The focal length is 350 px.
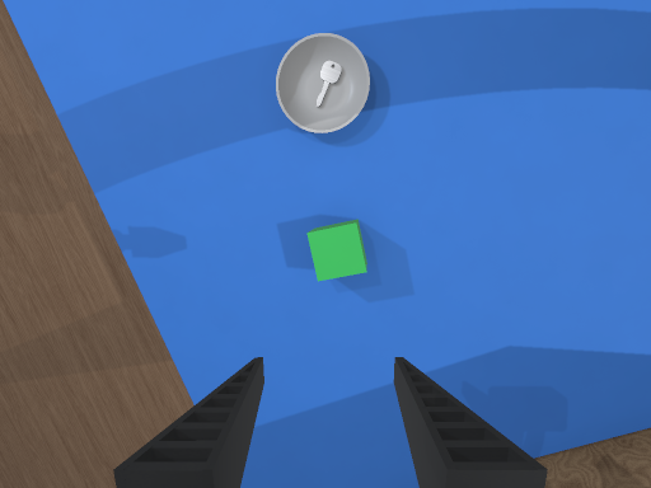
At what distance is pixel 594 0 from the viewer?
0.352m

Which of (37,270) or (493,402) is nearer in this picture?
(493,402)

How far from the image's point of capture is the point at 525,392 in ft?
1.366

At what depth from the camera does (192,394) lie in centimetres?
47.2

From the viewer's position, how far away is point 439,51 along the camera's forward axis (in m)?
0.376

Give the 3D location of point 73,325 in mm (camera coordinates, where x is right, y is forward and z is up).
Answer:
(-954, 1329, -310)

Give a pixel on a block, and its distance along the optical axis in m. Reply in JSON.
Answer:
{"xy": [337, 250], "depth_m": 0.367}

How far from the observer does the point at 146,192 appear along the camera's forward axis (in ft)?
1.443

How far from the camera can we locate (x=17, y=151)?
1255 millimetres

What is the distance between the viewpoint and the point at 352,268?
0.367m

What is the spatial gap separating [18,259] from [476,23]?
5.390 feet

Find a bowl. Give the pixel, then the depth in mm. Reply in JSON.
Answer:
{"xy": [309, 83], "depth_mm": 393}

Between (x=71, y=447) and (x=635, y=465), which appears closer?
(x=635, y=465)

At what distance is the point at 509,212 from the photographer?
390 mm

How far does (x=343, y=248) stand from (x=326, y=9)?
0.262 meters

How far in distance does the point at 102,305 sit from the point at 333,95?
129.6 centimetres

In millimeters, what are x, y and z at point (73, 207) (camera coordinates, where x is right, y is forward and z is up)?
(-905, 1259, 130)

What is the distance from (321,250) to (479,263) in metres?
0.185

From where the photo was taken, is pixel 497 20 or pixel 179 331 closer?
pixel 497 20

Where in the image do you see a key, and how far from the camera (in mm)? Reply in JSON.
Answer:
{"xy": [328, 78], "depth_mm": 386}
